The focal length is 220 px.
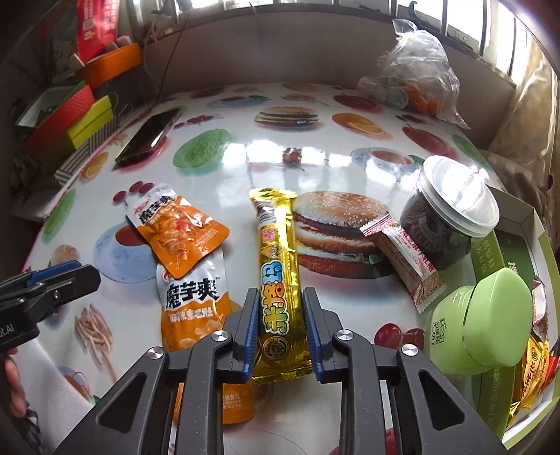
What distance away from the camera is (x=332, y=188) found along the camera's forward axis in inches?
7.36

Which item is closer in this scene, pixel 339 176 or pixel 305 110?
pixel 339 176

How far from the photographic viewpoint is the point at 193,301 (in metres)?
0.123

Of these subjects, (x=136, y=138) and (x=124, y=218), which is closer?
(x=124, y=218)

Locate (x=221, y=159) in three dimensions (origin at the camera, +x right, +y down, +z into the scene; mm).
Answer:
(-65, -87, 223)

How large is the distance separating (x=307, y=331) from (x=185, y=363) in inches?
2.17

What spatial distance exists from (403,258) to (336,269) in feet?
0.153

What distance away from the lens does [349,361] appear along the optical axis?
0.065m

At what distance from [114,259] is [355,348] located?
19.8cm

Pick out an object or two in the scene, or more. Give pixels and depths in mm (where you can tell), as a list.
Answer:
- long yellow snack bar (278, 252): 122 mm
- green-edged box (525, 224)
- green jar (490, 322)
- clear-lidded jar (448, 217)
- plastic bag (417, 77): 254 mm
- pink wrapped bar (406, 256): 123 mm

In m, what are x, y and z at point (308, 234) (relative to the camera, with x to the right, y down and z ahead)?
(0.022, -0.003, 0.159)

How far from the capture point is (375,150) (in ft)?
0.740

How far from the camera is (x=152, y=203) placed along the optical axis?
0.182 metres

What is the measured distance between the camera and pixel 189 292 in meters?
0.127

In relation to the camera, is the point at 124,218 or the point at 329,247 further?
the point at 124,218

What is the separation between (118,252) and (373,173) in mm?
261

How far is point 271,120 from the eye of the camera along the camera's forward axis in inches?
10.91

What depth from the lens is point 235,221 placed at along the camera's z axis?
170mm
